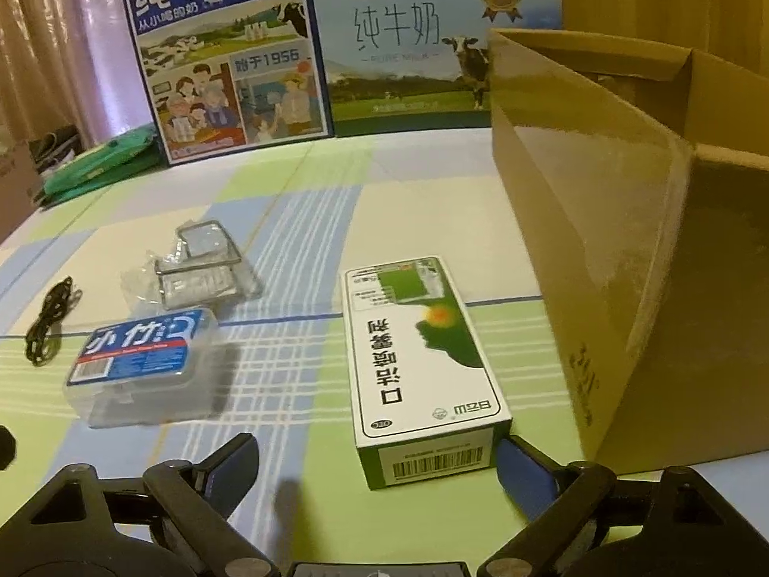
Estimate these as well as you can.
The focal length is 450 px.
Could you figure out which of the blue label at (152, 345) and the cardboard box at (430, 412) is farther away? The blue label
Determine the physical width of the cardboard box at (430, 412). 5.2 centimetres
